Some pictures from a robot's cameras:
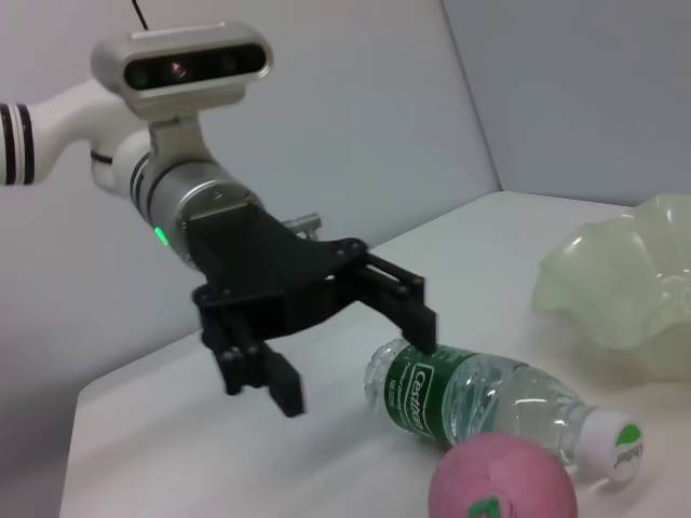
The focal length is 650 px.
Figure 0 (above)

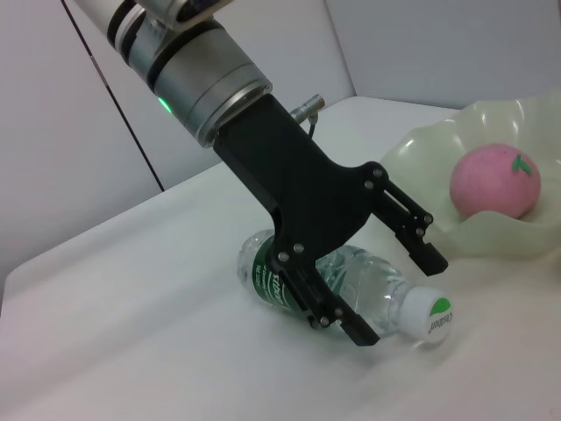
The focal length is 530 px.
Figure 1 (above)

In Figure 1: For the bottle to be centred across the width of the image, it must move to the left.
